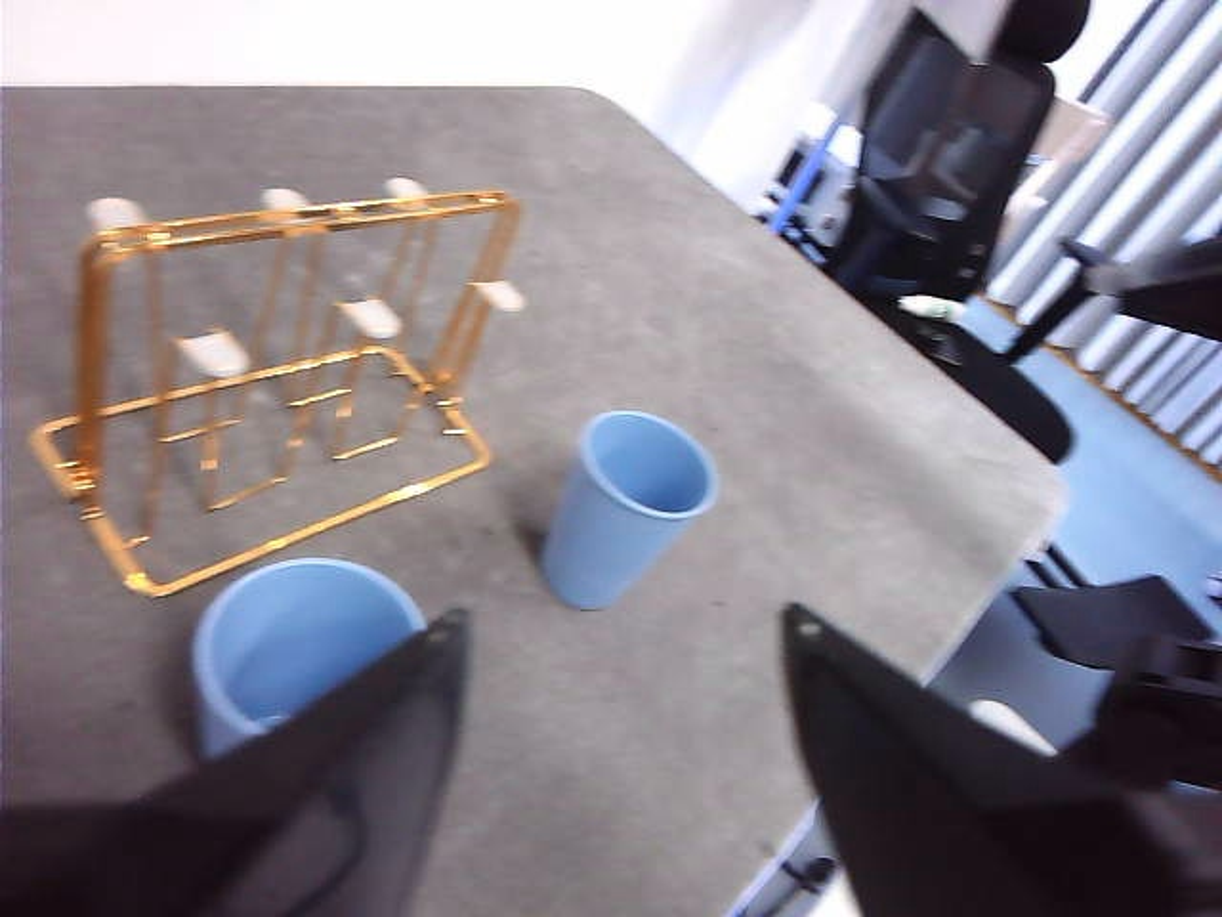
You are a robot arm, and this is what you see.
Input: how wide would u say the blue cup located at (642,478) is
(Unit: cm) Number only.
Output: 7.2
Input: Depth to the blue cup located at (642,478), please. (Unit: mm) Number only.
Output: 529
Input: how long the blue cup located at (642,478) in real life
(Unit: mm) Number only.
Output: 123
